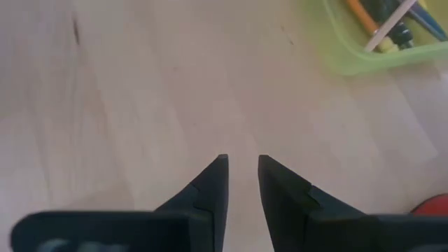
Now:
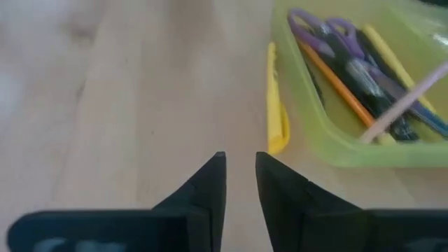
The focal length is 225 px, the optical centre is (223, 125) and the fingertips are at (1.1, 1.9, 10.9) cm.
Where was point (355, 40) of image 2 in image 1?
out of view
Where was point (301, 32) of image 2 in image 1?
out of view
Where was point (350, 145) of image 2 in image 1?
[360, 55]
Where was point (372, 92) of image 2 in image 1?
out of view
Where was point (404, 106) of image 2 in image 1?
[404, 11]
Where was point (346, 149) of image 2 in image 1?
[356, 59]
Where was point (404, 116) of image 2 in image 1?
[402, 18]
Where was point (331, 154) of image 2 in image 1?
[342, 64]
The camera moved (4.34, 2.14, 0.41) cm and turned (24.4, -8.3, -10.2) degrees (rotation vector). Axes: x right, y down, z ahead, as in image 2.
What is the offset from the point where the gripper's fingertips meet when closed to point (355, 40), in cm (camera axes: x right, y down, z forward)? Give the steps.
In image 1: out of view, so can't triangulate
Depth by eye ~ 24.2 cm
Right of the camera ~ 14.4 cm
Down from the camera ~ -9.3 cm
From the fingertips = (right, down, depth) - fingertips = (14.4, -9.3, 24.2) - (1.1, 1.9, 10.9) = (13.3, -11.2, 13.3) cm
Between the fingers? no
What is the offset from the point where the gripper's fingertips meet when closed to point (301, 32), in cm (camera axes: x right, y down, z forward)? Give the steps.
In image 1: out of view, so can't triangulate
Depth by eye ~ 23.5 cm
Right of the camera = (x - centre x) * depth / focal length = (301 - 223) * 23.5 / 225 = 8.1 cm
Down from the camera = (y - centre y) * depth / focal length = (32 - 125) * 23.5 / 225 = -9.7 cm
From the fingertips = (right, down, depth) - fingertips = (8.1, -9.7, 23.5) - (1.1, 1.9, 10.9) = (7.0, -11.6, 12.6) cm
Between the fingers? no
